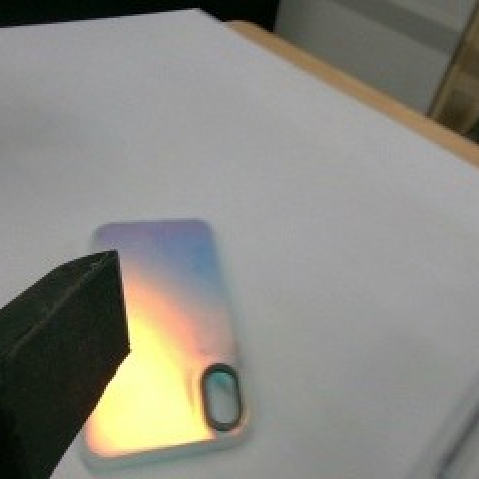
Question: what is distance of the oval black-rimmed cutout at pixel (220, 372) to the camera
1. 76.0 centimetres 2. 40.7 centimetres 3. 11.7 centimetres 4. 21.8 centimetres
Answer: 4

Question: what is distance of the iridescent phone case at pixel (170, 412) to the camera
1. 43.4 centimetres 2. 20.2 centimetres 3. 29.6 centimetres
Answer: 2

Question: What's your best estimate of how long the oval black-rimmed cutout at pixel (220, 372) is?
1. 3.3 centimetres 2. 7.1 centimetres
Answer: 1

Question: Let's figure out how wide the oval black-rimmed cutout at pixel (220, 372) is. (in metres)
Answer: 0.018 metres.

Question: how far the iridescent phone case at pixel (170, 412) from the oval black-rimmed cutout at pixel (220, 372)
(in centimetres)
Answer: 3.0 centimetres.

